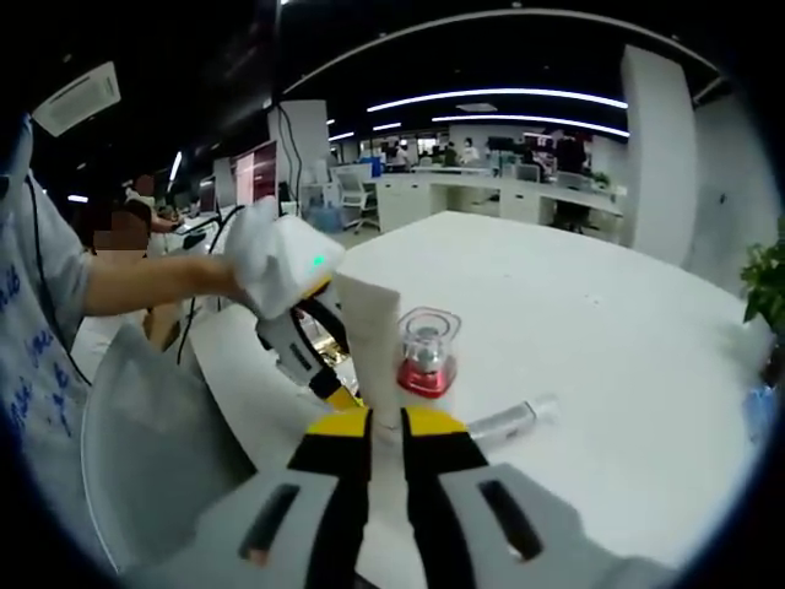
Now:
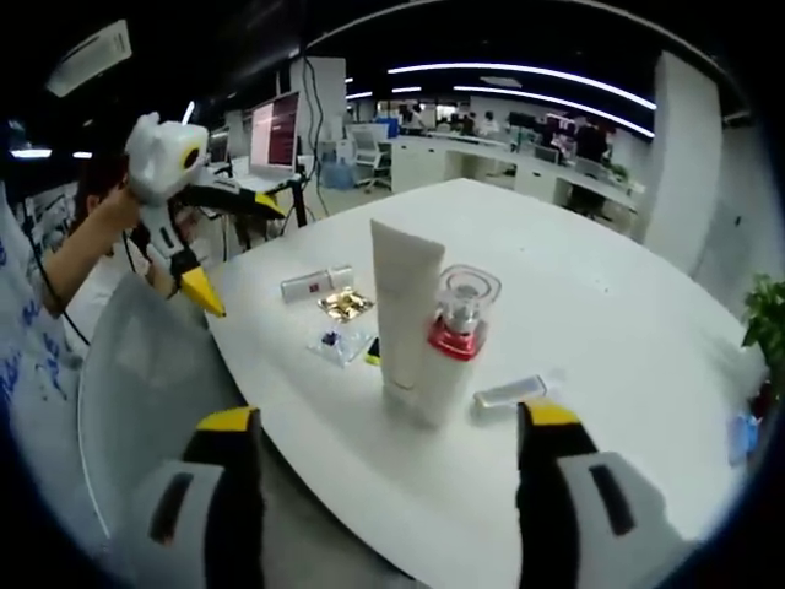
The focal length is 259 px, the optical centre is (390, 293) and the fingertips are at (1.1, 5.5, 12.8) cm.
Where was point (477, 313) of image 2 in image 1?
[442, 351]
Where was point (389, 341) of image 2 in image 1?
[366, 386]
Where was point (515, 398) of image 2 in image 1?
[502, 426]
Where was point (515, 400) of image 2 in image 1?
[502, 428]
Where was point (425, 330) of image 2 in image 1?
[394, 373]
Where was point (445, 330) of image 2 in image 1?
[413, 372]
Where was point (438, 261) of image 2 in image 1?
[395, 308]
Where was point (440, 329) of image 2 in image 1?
[408, 371]
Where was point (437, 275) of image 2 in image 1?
[396, 321]
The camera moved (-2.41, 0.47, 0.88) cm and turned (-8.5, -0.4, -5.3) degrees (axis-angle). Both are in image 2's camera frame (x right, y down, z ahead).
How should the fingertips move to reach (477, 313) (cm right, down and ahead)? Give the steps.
Match in image 1: (442, 351)
Lens distortion: too large to triangulate
Estimated depth ≈ 15.8 cm
Right of the camera ≈ 5.6 cm
Down from the camera ≈ 1.3 cm
Offset = (right, down, depth) - fingertips = (5.6, 1.3, 15.8) - (1.1, 5.5, 12.8) = (4.5, -4.2, 3.0) cm
Would closing now pinch that exact spot? no
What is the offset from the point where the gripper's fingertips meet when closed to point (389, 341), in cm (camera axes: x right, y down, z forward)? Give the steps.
Match in image 1: (366, 386)
Lens distortion: small
Corrected for the turn = (366, 386) rotated by (8.5, 0.4, 5.3) degrees = (362, 342)
Shift in x = 362 - 389 = -27 px
Pixels from centre = 362 - 390 = -28 px
Depth = (focal length · move right - pixels from centre · move ahead) / shift = (259 · (-2.41) - (-28) · 0.88) / (-27) = (-624.19 - (-24.64)) / (-27) = -599.55 / (-27) = 22.2 cm
Right of the camera = (x - centre x) · depth / focal length = (389 - 390) · 22.2 / 259 = -0.1 cm
Down from the camera = (y - centre y) · depth / focal length = (341 - 293) · 22.2 / 259 = 4.1 cm
Offset = (right, down, depth) - fingertips = (-0.1, 4.1, 22.2) - (1.1, 5.5, 12.8) = (-1.2, -1.4, 9.4) cm
Would closing now pinch that exact spot? no
